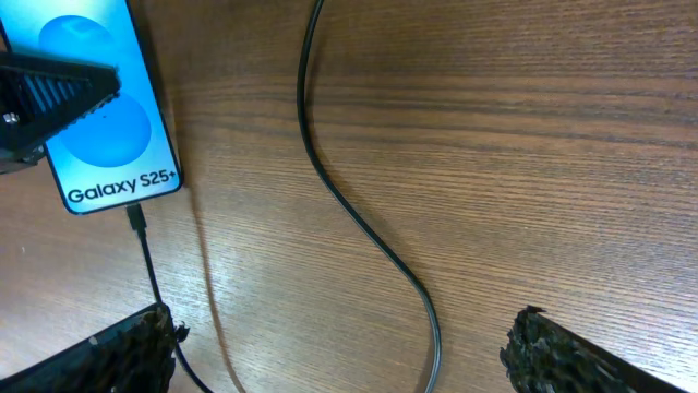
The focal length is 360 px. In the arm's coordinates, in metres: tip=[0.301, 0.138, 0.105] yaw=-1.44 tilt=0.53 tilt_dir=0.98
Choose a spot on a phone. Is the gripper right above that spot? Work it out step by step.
Phone: pixel (112, 159)
Spot straight below the gripper: (429, 241)
Offset right in the picture ~ -0.217 m
Offset up in the picture ~ 0.046 m
Picture right, in the arm's axes = (cos(yaw), sin(yaw)) = (cos(-1.44), sin(-1.44)) = (0.130, -0.991)
Picture up, in the arm's axes = (-sin(yaw), cos(yaw)) = (0.991, 0.130)
Move = offset right * picture right + offset up * picture up = -0.217 * (0.130, -0.991) + 0.046 * (0.991, 0.130) = (0.017, 0.221) m
Target = tip + move = (0.301, 0.138) + (0.017, 0.221) = (0.318, 0.359) m
Length of the move = sqrt(0.017**2 + 0.221**2) = 0.222 m
Lined up (within 0.02 m)? 0.222 >= 0.02, so no
